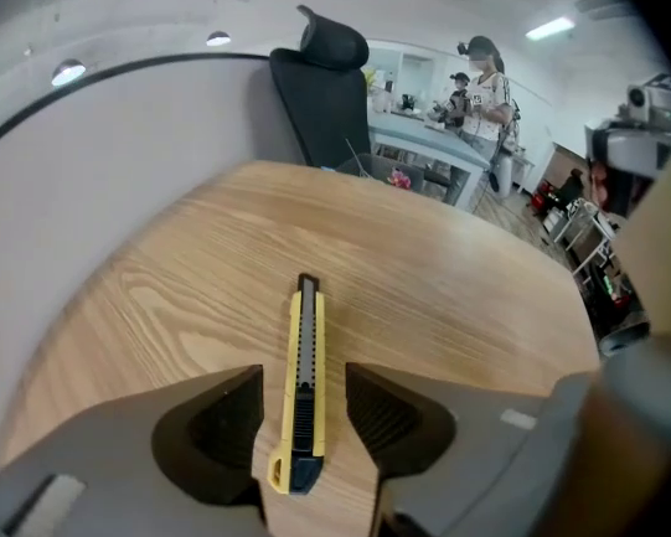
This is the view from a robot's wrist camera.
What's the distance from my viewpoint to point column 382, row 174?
Close to 72.6 cm.
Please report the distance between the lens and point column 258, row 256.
Depth: 20.3 cm.
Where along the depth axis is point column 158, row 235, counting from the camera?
It's about 21.3 cm away.
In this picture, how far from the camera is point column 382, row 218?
Looks like 26.9 cm.
